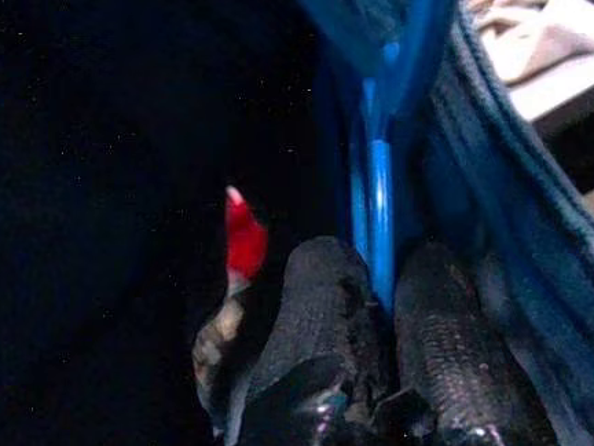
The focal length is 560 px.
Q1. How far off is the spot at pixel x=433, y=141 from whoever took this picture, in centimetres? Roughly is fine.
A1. 9

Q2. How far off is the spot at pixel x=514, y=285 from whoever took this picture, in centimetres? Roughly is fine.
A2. 9

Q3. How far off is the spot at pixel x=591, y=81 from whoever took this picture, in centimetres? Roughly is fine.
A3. 33

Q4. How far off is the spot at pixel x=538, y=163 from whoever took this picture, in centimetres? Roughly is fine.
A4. 8

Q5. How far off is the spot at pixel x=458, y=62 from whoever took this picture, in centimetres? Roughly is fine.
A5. 8

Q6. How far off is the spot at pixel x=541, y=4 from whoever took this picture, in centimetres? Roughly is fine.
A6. 42

